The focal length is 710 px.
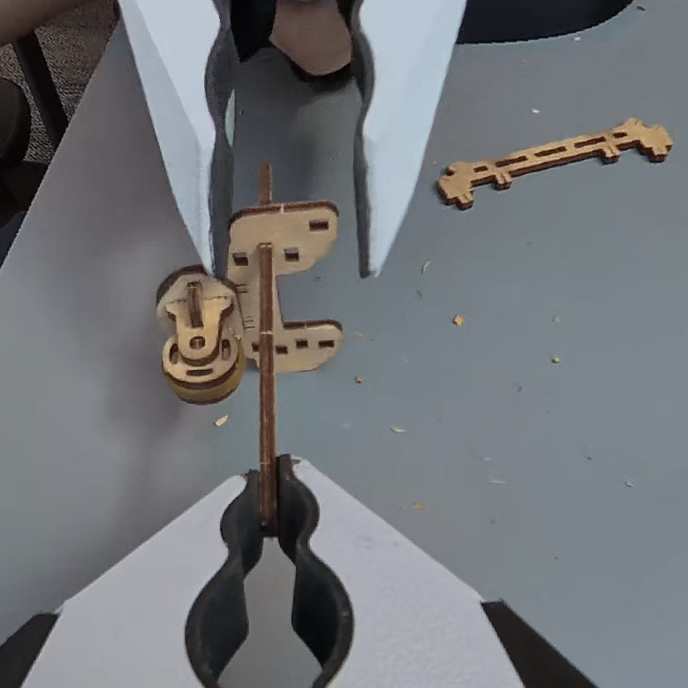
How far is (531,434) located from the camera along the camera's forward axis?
0.654 ft

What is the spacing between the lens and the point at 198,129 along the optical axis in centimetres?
16.6

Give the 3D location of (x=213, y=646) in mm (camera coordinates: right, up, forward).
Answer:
(-19, -43, 94)

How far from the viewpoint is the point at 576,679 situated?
0.262 feet

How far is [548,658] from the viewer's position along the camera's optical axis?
8.3 cm

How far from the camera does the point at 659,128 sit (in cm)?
26.8

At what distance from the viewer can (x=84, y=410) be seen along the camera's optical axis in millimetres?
205

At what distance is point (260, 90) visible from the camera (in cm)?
29.1

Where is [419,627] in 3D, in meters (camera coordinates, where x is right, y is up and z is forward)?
(0.010, -0.037, 0.087)

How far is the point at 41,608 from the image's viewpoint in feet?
0.544

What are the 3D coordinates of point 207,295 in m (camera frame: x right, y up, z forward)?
(-0.033, 0.009, 0.176)

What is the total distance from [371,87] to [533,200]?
100mm

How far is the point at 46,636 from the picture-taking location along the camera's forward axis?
81 millimetres
